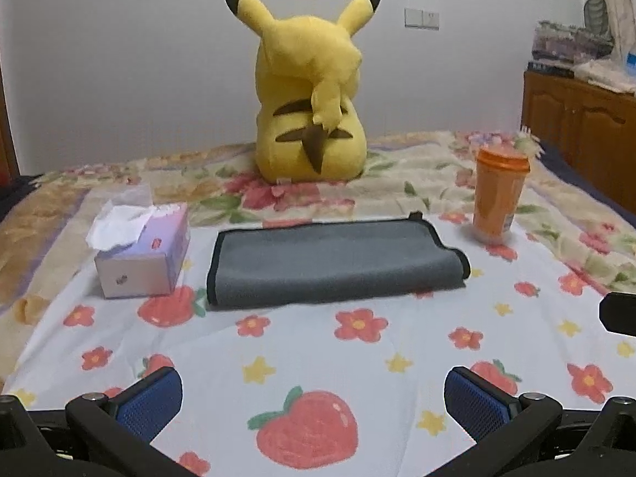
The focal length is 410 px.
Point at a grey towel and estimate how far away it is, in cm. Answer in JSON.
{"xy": [335, 262], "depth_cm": 47.5}
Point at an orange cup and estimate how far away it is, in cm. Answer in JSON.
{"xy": [499, 196], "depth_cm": 50.8}
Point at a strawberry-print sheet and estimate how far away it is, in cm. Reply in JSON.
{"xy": [313, 363], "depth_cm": 35.2}
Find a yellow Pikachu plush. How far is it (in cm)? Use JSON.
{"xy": [310, 100], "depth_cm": 73.3}
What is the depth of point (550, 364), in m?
0.337
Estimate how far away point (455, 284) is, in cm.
45.8
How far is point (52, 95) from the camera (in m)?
1.404
